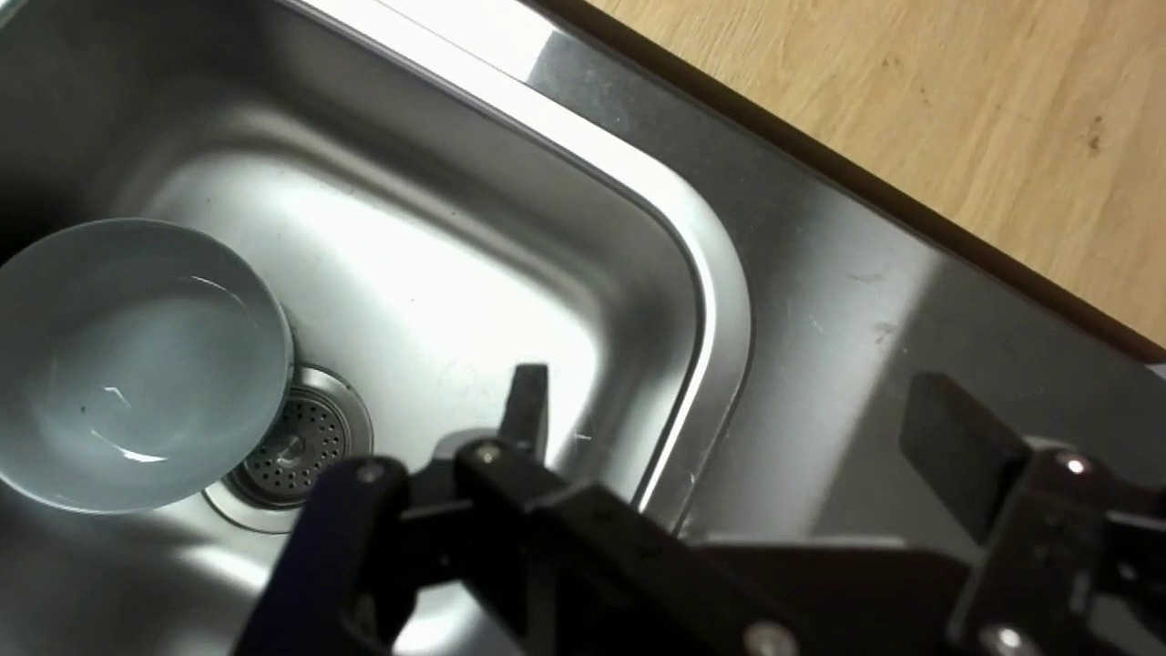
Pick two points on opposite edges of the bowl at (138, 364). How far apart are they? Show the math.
Real size ~ 18.3 cm
Edges: (146, 220), (146, 510)
Size in pixels = 510 - 220 = 290 px
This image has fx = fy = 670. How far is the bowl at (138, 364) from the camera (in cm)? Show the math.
Distance = focal length * real size / size in pixels = 670 * 18.3 / 290 = 42.3 cm
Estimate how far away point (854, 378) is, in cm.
41.4
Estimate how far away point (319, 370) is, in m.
0.493
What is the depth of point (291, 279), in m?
0.498
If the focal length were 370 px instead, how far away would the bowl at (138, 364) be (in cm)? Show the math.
Distance = focal length * real size / size in pixels = 370 * 18.3 / 290 = 23.3 cm
